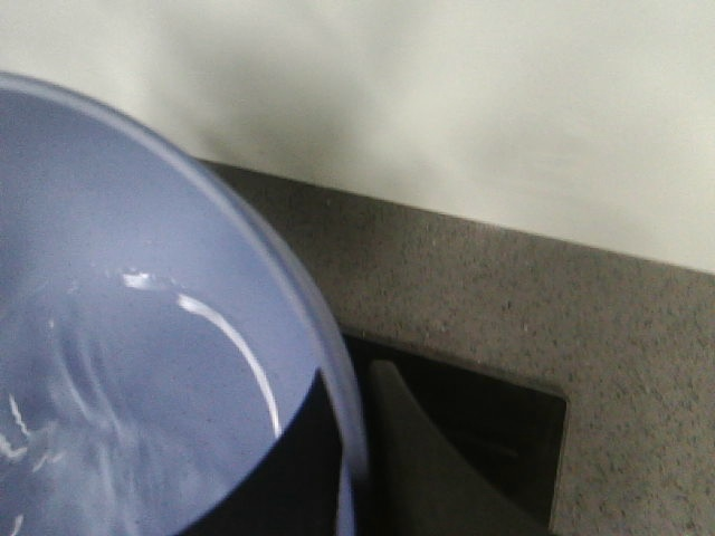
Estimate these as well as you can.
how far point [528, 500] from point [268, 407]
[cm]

20.1

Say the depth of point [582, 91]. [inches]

11.3

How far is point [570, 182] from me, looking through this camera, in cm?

35.3

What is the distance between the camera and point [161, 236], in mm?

159

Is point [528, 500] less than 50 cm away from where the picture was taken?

yes

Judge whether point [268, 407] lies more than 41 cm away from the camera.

no

